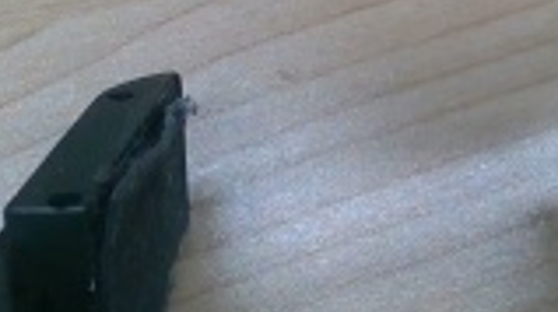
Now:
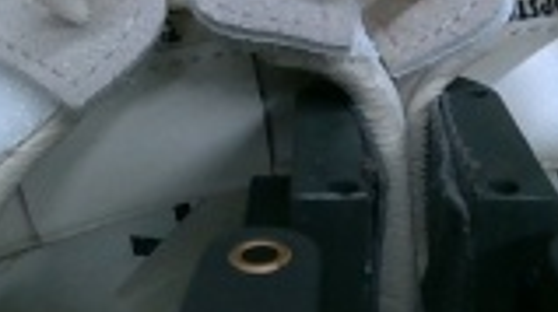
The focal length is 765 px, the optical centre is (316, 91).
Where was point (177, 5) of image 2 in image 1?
out of view
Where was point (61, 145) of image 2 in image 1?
out of view
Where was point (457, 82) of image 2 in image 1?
moved
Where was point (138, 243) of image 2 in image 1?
out of view
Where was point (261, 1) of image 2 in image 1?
out of view
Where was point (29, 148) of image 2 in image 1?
out of view
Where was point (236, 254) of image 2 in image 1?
on the gripper
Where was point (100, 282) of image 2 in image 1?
out of view
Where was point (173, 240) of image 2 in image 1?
out of view
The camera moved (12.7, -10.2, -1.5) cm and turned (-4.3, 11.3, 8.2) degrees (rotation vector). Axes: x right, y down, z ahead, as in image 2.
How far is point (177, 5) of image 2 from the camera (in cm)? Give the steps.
Match in image 1: out of view, so can't triangulate
Depth ≈ 9.3 cm
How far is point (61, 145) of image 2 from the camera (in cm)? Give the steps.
Match in image 1: out of view, so can't triangulate
Depth ≈ 9.4 cm
